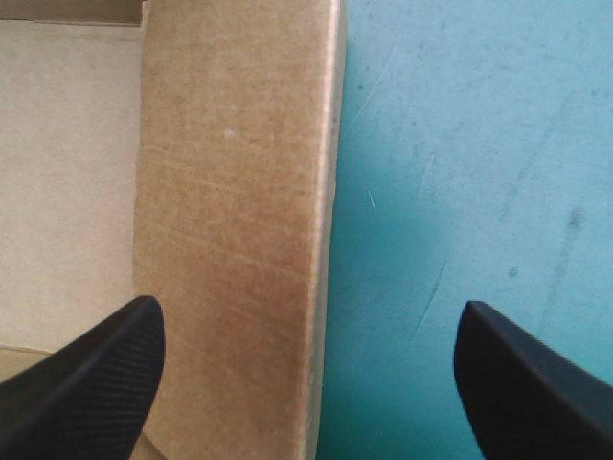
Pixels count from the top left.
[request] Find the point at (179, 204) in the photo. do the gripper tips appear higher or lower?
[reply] In the photo, the gripper tips appear lower than the point at (179, 204).
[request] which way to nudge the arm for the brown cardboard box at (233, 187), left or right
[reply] For the brown cardboard box at (233, 187), it's left.
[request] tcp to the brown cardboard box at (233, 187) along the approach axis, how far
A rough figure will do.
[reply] Around 4 centimeters to go.
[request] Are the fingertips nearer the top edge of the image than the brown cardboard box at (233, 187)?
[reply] No.
